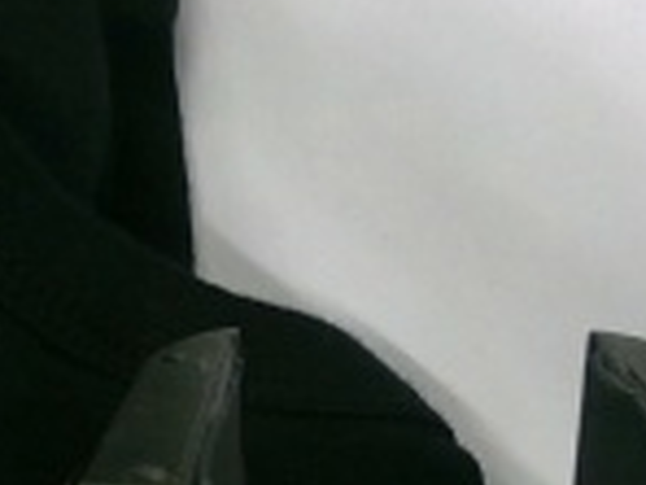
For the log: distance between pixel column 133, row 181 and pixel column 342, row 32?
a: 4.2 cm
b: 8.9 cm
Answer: a: 4.2 cm
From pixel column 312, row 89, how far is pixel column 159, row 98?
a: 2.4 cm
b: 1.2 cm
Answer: a: 2.4 cm
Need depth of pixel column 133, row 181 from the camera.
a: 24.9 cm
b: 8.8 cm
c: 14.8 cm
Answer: c: 14.8 cm
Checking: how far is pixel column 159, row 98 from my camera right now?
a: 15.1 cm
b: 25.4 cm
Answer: a: 15.1 cm
